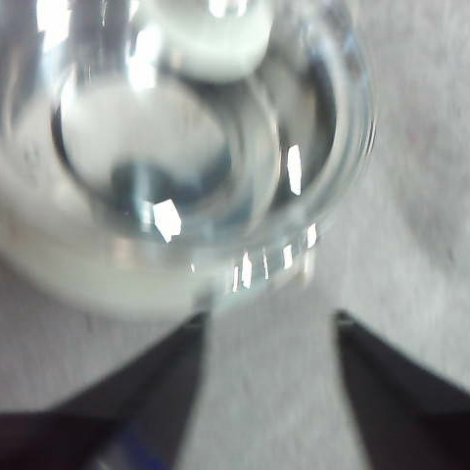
the lid at column 161, row 147 offset left or right of the gripper = Left 8.3 cm
the knob at column 212, row 40 relative to gripper = Left 2.8 cm, then up 8.3 cm, then forward 12.0 cm
wrist image vertical delta from the tool axis to the lid at column 161, row 147 = Up 1.6 cm
the lid at column 161, row 147 approach-axis distance ahead of gripper = 23.0 cm
